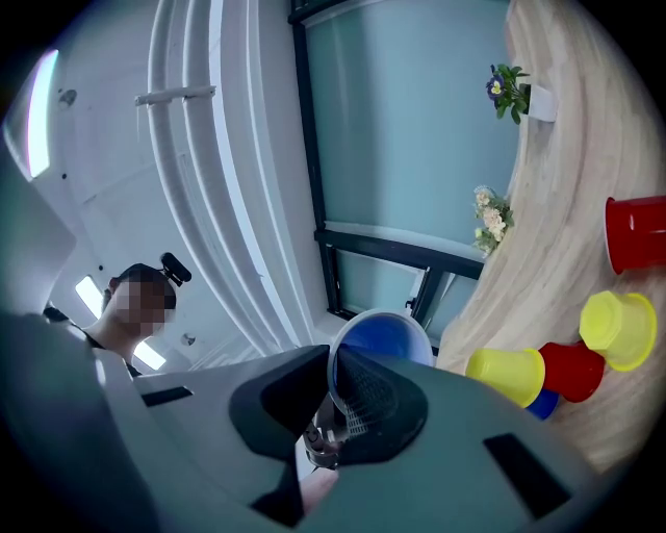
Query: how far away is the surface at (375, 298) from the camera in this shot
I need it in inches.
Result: Close to 54.2in.
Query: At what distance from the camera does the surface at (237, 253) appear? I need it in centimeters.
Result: The surface at (237, 253) sits about 92.8cm away.
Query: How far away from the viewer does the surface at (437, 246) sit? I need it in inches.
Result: I'd say 33.3in.
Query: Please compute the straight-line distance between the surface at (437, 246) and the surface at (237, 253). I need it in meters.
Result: Looks like 1.258m.
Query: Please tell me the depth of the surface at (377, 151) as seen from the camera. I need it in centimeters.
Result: Roughly 75.9cm.
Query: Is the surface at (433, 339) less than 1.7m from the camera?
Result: Yes
